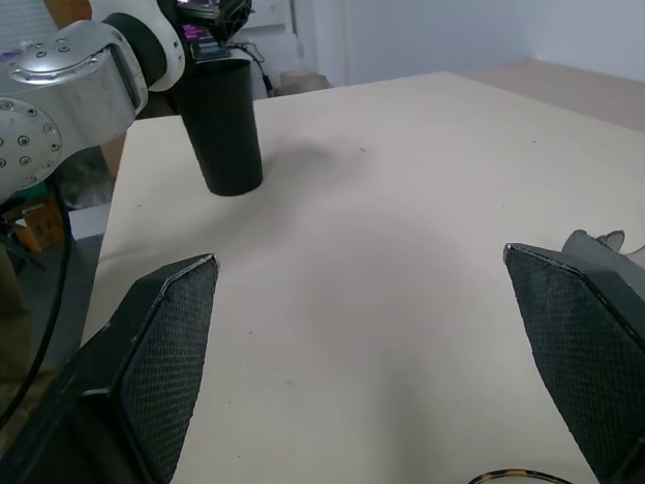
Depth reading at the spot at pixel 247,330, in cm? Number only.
24.4

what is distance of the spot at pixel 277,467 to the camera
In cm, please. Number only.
17.5

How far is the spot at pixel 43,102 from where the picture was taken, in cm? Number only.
21.3

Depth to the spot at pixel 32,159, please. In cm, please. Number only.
21.9

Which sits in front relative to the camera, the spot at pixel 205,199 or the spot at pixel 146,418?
spot at pixel 146,418

